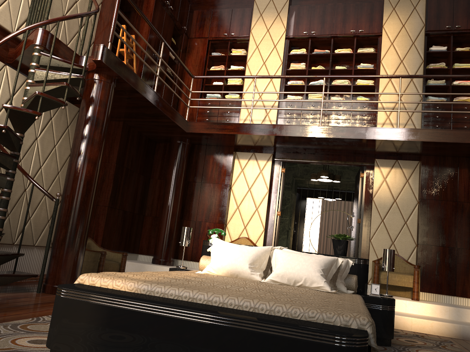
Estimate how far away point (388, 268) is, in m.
3.33
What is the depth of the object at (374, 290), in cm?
326.4
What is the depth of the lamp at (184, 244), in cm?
385.4
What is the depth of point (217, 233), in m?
3.99
